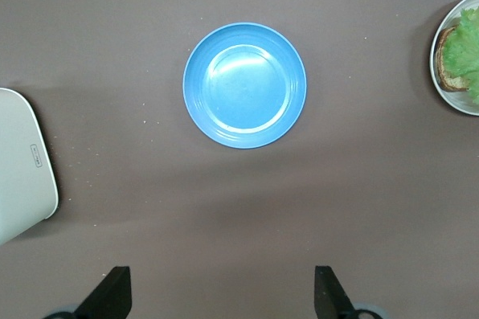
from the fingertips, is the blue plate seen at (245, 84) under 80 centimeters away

Yes

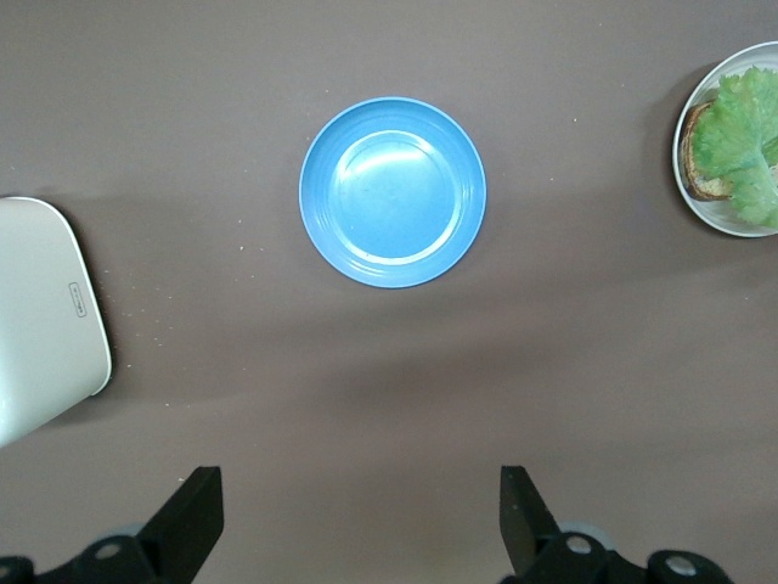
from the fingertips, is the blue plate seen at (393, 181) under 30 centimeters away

No

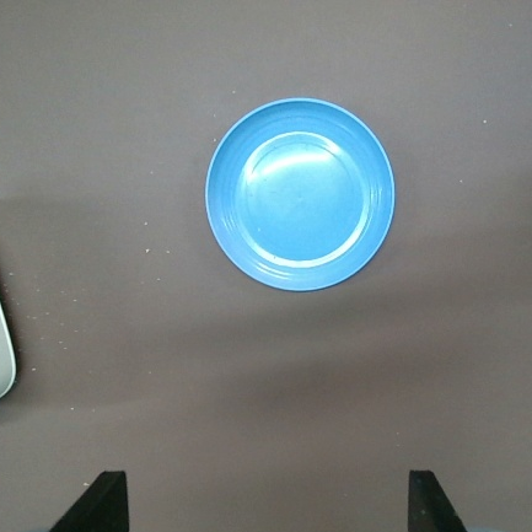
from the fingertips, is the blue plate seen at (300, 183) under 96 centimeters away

Yes

